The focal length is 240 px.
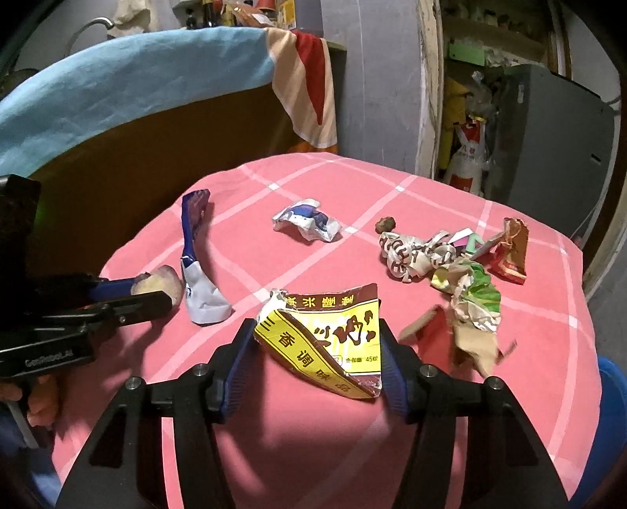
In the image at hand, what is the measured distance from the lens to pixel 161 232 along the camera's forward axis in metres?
0.208

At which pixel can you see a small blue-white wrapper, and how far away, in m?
(308, 223), 0.186 m

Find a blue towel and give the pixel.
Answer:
(118, 102)

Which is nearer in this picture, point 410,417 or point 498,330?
point 410,417

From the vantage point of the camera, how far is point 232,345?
9.2 centimetres

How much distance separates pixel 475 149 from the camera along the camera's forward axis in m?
1.073

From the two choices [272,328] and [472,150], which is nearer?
[272,328]

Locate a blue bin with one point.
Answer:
(611, 423)

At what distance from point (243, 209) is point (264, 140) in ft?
0.750

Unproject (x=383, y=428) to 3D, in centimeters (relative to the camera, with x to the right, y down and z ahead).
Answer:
(3.3, 7.7, 8.8)

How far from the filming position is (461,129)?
3.509ft

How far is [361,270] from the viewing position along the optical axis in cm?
17.2

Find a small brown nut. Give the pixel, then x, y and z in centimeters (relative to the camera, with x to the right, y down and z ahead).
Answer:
(386, 224), at (6.8, -3.3, 20.9)

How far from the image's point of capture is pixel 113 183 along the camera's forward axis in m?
0.197

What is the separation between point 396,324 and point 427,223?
0.410ft

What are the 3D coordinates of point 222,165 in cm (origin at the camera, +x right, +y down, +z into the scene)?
(-14.1, -15.2, 34.3)

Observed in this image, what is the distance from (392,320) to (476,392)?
0.077m

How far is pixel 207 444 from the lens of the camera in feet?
0.143

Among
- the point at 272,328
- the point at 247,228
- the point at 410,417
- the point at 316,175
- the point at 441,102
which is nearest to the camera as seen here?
the point at 410,417

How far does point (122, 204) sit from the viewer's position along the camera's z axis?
22.1cm

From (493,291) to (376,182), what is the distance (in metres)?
0.194
